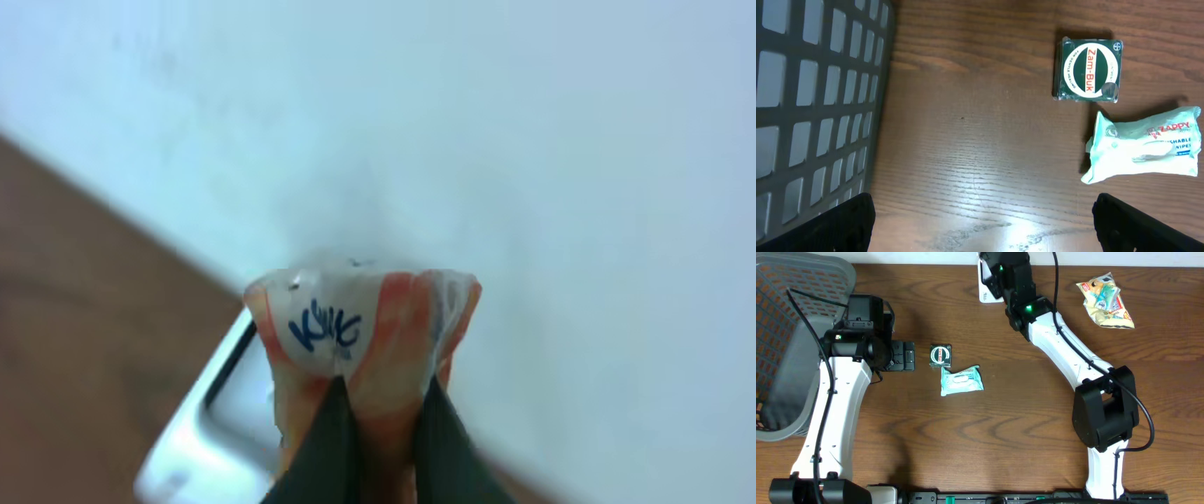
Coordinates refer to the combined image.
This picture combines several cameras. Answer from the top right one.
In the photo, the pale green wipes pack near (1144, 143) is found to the right of the gripper.
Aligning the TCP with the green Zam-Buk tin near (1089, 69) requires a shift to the right.
